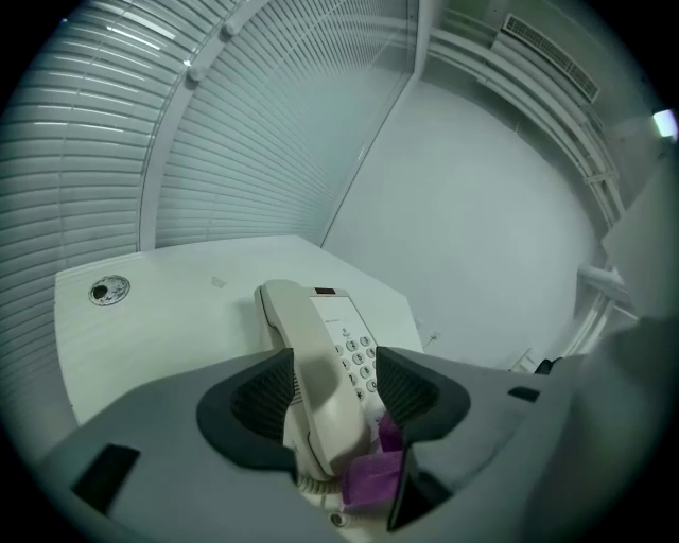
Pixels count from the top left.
Estimate the true distance between the handset located at (315, 375) and the point at (362, 124). In millimeters, please.
They're about 1149 millimetres apart.
How far is the point at (418, 202) away from the point at (346, 349), in millimeters?
Roughly 1229 millimetres in a straight line.
What is the depth value of the handset located at (315, 375), in millimeters?
116 millimetres or so.
Between the point at (418, 202) and the point at (362, 124), which is nearer the lens?
The point at (362, 124) is closer to the camera.
Now find how far the point at (282, 390) is from the point at (275, 217). In millimeters, please.
Around 636 millimetres.
how about the point at (346, 349), is it farther than 100 millimetres from the camera
yes
How far off is the point at (472, 254) from whoever took this picture, in millimeters?
It's roughly 1115 millimetres from the lens.
Quick one: depth of the point at (282, 390), in millimeters?
Around 78 millimetres.
